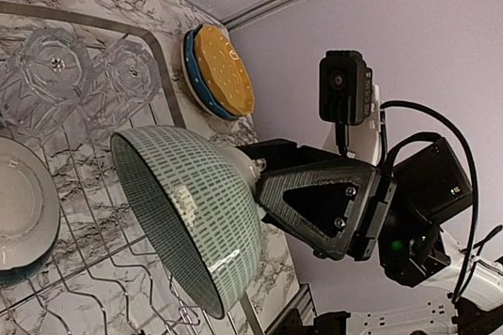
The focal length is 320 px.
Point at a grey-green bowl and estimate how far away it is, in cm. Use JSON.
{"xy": [191, 202], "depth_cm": 11.6}
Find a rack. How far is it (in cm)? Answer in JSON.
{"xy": [103, 289], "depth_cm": 28.9}
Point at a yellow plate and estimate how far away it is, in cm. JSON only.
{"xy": [221, 66], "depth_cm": 57.6}
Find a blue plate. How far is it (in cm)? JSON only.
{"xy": [202, 90], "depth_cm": 50.1}
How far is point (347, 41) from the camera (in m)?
0.693
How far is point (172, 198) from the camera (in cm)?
11.2
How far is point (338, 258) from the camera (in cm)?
19.5
